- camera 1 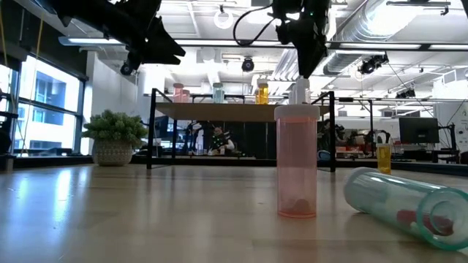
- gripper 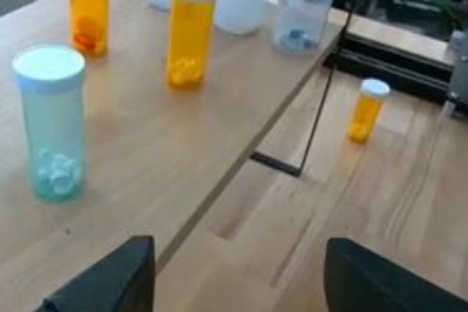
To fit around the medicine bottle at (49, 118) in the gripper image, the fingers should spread 2.3 centimetres.
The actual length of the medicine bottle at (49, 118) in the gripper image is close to 6.4 centimetres.
